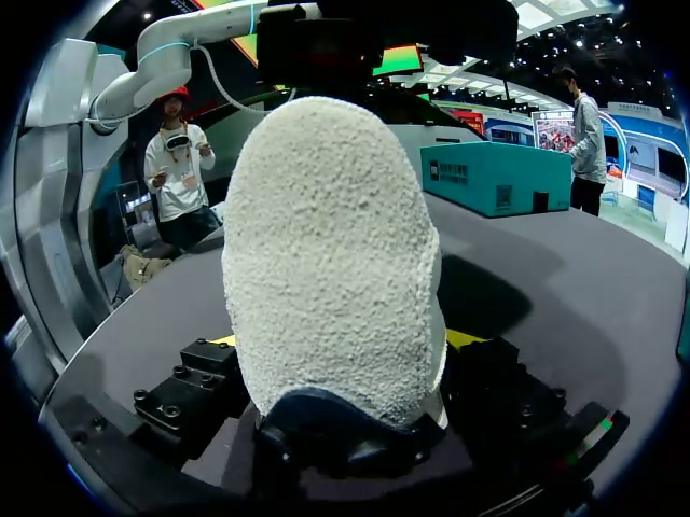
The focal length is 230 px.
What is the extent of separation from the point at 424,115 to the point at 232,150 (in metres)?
2.348

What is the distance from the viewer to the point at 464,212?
0.410 meters

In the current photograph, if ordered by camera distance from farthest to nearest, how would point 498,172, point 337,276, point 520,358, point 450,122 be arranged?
1. point 450,122
2. point 498,172
3. point 520,358
4. point 337,276

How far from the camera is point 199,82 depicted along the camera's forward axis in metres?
2.433

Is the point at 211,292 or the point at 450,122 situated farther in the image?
the point at 450,122

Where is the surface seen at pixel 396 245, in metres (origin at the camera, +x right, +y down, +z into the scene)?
(0.011, -0.001, 0.054)

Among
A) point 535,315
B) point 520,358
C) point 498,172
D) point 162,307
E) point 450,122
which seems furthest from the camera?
point 450,122

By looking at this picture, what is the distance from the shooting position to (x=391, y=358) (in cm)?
5.2

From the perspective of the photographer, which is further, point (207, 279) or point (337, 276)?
point (207, 279)

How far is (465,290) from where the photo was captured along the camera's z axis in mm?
183

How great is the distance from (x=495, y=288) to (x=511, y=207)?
0.276 meters

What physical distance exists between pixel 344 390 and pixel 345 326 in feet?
0.057

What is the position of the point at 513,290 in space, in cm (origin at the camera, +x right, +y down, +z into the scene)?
(14.8, 3.8, 16.5)

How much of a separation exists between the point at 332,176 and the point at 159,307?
0.297m

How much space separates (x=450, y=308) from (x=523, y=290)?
0.079 meters

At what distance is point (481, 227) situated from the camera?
0.323m

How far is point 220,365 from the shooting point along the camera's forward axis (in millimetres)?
65

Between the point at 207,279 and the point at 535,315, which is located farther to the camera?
the point at 207,279

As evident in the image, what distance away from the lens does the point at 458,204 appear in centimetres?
47.9

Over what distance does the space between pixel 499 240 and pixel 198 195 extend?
5.150ft

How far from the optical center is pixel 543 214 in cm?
35.0

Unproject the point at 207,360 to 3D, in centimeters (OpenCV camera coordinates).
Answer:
(-5.3, 4.2, 6.6)

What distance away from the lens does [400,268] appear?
54mm
